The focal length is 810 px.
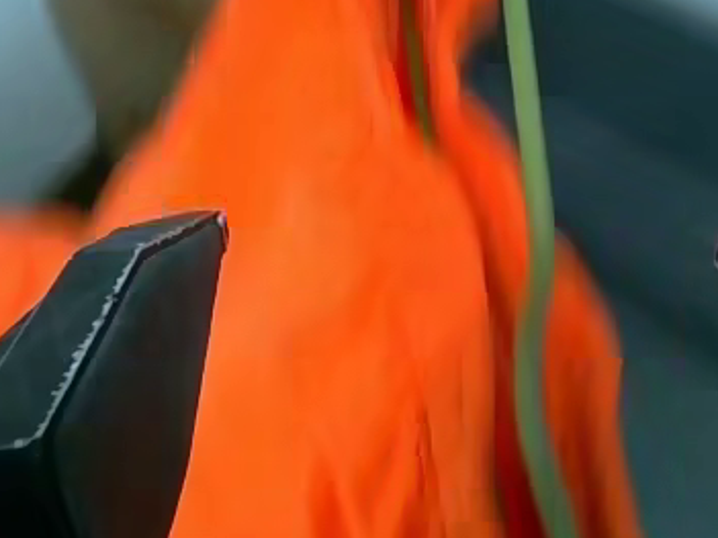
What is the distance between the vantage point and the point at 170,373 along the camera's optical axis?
81 millimetres

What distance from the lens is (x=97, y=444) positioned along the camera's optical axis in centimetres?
6.7

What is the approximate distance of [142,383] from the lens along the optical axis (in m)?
0.074

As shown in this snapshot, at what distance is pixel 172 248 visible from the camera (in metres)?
0.087

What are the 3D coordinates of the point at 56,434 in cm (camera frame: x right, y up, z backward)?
(-2.2, -1.2, -6.2)

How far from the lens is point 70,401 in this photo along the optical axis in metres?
0.064

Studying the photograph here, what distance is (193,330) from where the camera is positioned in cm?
9.0

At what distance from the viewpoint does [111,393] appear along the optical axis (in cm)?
6.9

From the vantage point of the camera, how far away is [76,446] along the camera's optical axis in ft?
0.212

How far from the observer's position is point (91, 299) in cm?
7.5
